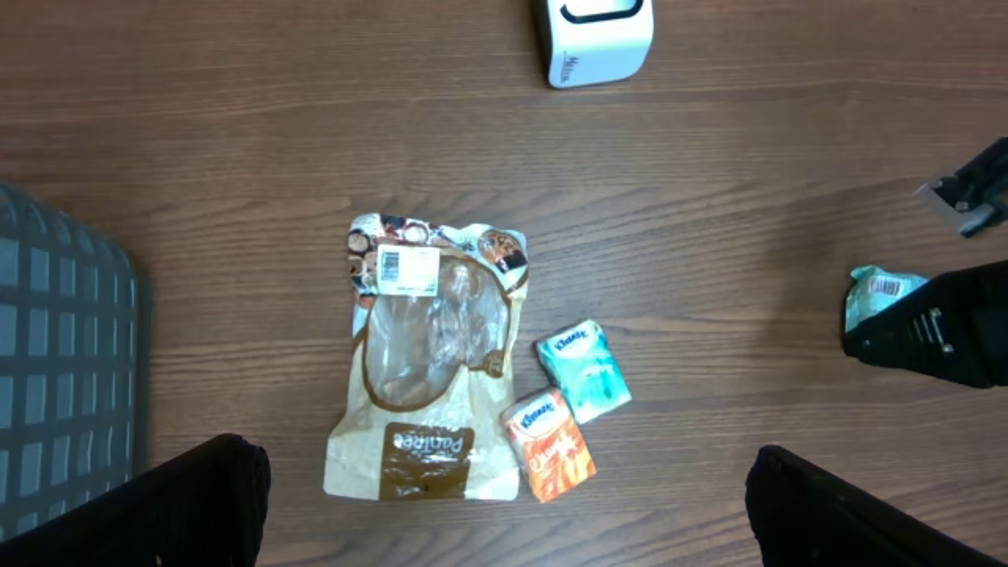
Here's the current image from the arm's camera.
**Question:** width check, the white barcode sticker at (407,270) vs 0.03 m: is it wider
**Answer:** Yes.

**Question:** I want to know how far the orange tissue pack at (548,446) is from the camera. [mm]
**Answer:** Around 399 mm.

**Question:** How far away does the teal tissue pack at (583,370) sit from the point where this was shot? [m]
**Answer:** Around 0.413 m.

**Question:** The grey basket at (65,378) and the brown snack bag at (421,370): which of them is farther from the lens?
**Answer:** The brown snack bag.

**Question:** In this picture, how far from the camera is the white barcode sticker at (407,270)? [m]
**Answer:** Around 0.410 m.

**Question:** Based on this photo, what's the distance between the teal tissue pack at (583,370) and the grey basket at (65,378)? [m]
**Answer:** Around 0.342 m.

